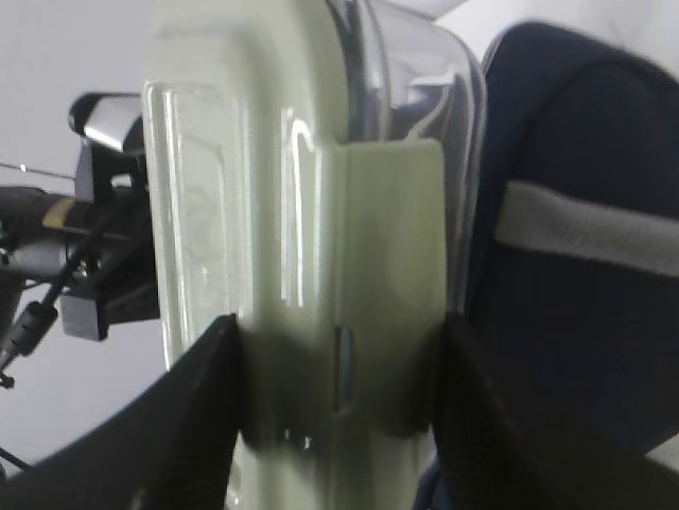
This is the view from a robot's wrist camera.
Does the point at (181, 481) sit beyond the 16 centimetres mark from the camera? No
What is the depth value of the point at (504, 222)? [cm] 16.0 centimetres
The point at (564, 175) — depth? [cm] 15.9 centimetres
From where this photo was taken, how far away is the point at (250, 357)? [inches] 4.2 inches
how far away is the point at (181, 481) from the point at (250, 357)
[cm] 3.7 centimetres
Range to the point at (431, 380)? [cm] 10.5 centimetres
